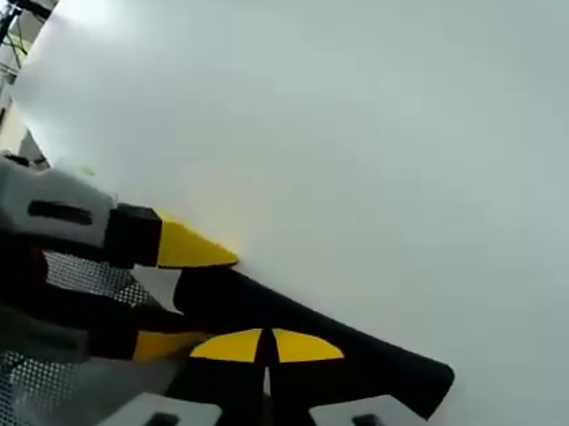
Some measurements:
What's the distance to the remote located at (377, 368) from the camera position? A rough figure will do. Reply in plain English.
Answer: Measured from the camera, the remote located at (377, 368) is 11 cm away.
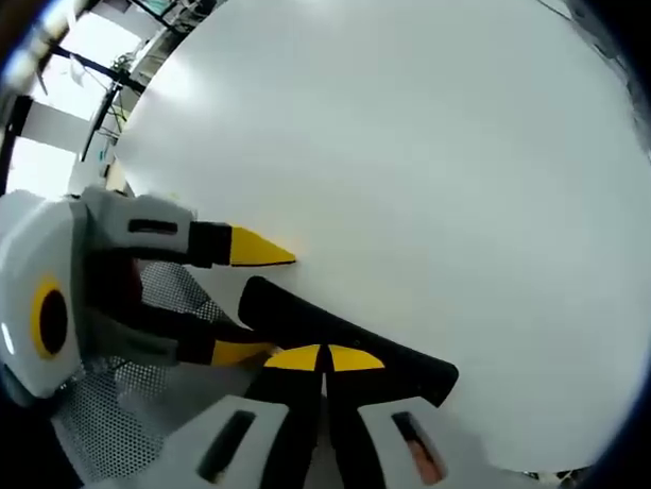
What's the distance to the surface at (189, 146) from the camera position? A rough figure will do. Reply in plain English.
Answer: Measured from the camera, the surface at (189, 146) is 22 cm away.
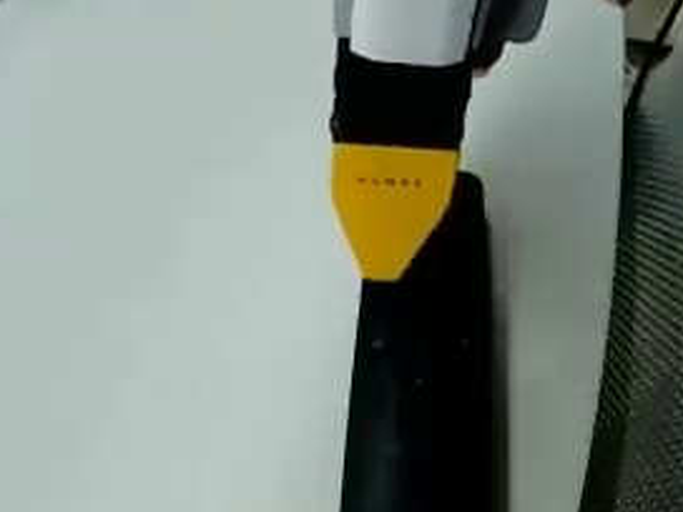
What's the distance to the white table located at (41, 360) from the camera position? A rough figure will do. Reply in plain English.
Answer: Measured from the camera, the white table located at (41, 360) is 17 cm away.
